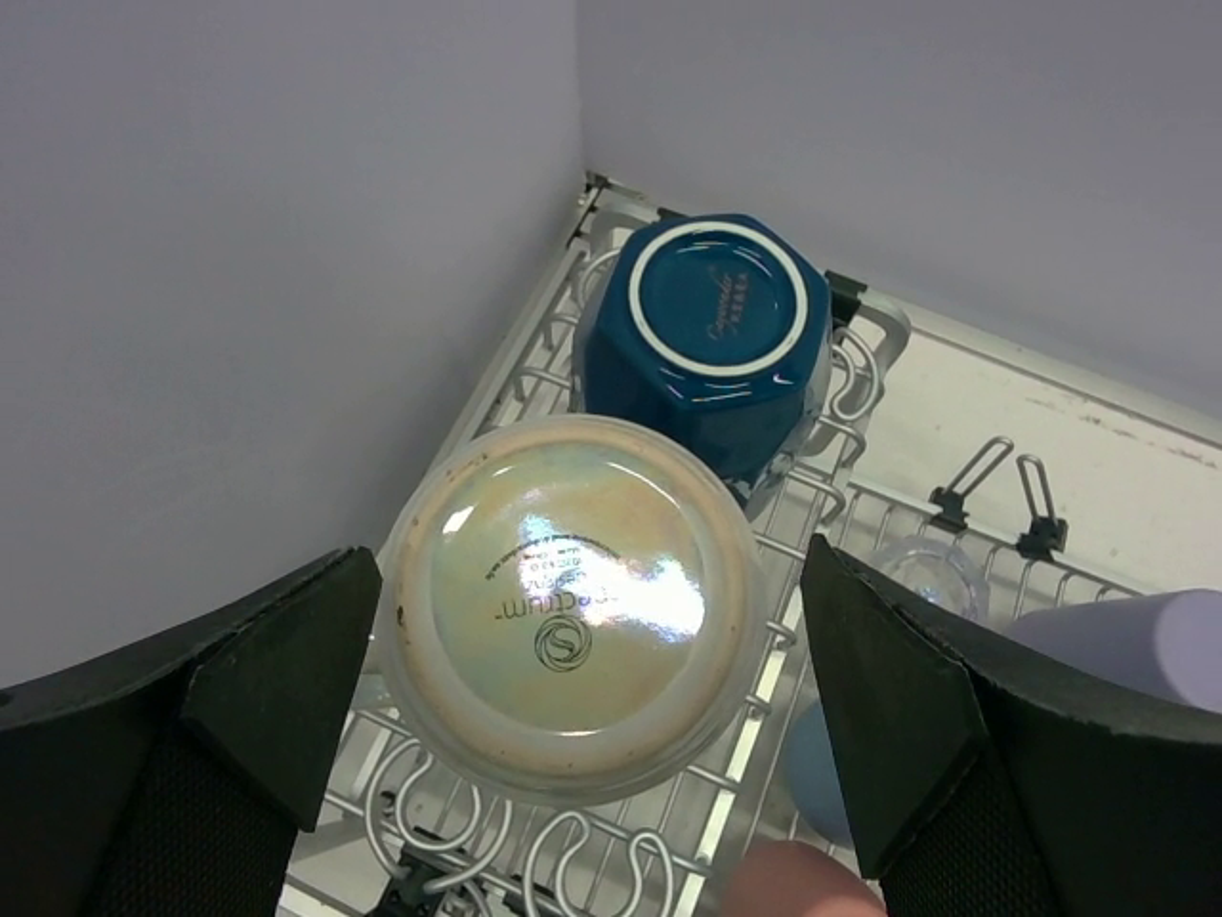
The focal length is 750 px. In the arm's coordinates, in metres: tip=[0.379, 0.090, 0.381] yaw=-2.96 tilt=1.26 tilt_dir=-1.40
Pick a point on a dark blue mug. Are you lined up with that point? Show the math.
Dark blue mug: at (701, 342)
Where the gripper would land if lowered straight down: (582, 592)
Gap right in the picture ≈ 0.029 m
Gap up in the picture ≈ 0.068 m
Picture right, in the arm's axes = (cos(yaw), sin(yaw)) = (cos(-2.96), sin(-2.96)) = (-0.984, -0.181)
Picture up, in the arm's axes = (-sin(yaw), cos(yaw)) = (0.181, -0.984)
Move = gap right × picture right + gap up × picture up = 0.029 × (-0.984, -0.181) + 0.068 × (0.181, -0.984) = (-0.016, -0.072) m
Goal = tip + move = (0.379, 0.090) + (-0.016, -0.072) = (0.363, 0.018) m
Length of the move = √((-0.016)² + (-0.072)²) = 0.074 m
Lined up (within 0.02 m)? 0.074 ≥ 0.02, so no
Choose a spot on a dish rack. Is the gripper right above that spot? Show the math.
Dish rack: at (652, 851)
Where the gripper would land if lowered straight down: (582, 592)
Gap right in the picture ≈ 0.020 m
Gap up in the picture ≈ -0.056 m
Picture right, in the arm's axes = (cos(yaw), sin(yaw)) = (cos(-2.96), sin(-2.96)) = (-0.984, -0.181)
Picture up, in the arm's axes = (-sin(yaw), cos(yaw)) = (0.181, -0.984)
Move = gap right × picture right + gap up × picture up = 0.020 × (-0.984, -0.181) + (-0.056) × (0.181, -0.984) = (-0.030, 0.051) m
Goal = tip + move = (0.379, 0.090) + (-0.030, 0.051) = (0.349, 0.141) m
Length of the move = √((-0.030)² + 0.051²) = 0.059 m
Lined up (within 0.02 m)? 0.059 ≥ 0.02, so no
